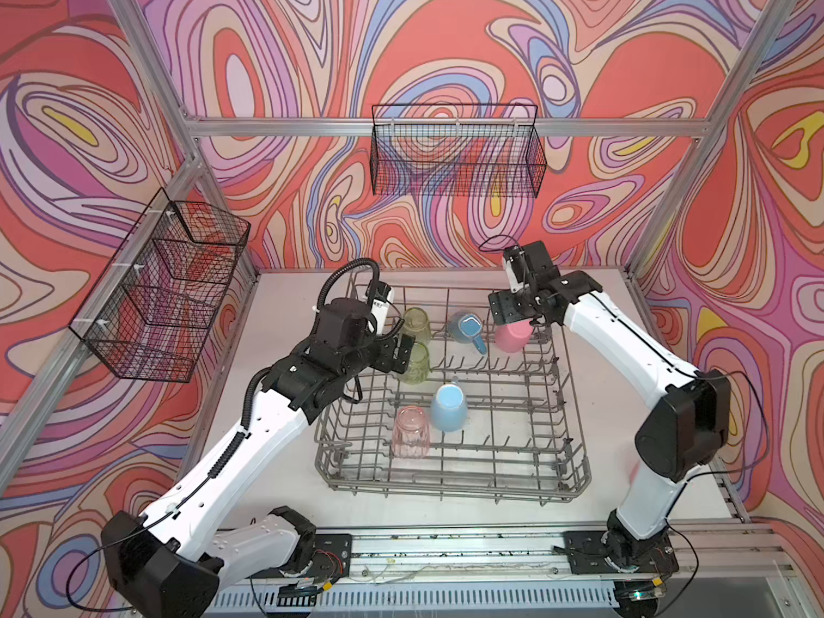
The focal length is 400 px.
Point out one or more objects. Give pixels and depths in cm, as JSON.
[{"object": "blue floral ceramic mug", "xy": [463, 327], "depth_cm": 89.8}, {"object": "clear pink glass cup", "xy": [411, 429], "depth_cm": 78.4}]
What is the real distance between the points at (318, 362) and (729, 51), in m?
1.03
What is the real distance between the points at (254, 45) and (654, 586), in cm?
129.3
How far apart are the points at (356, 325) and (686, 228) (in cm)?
96.4
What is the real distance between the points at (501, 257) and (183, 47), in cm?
92.8
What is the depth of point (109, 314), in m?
0.66
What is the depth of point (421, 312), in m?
0.96
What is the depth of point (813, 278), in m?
0.69
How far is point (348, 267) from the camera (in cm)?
52.2
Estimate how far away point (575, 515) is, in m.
0.80
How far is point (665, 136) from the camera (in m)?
0.98
